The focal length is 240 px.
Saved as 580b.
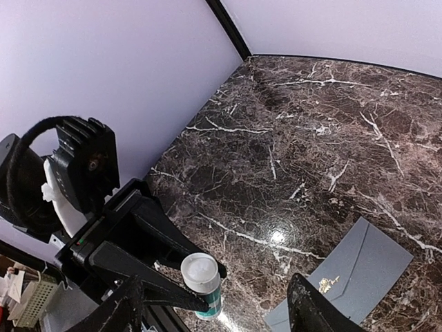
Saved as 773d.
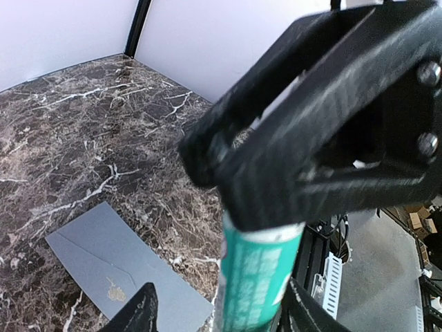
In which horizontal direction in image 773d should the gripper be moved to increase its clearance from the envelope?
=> right
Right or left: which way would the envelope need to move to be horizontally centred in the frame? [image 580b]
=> left
